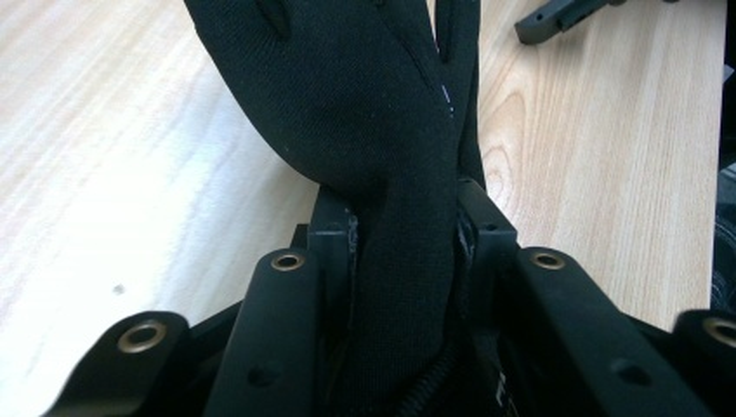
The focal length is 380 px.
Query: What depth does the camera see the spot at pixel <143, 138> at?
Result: 158 mm
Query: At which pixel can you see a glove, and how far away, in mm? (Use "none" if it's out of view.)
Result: <365, 131>, 88 mm
